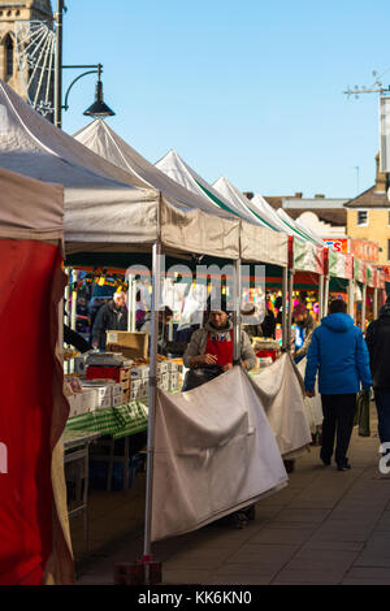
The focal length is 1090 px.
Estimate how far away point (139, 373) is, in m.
9.863
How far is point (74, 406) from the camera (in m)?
7.887
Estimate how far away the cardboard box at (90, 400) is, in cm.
821.9
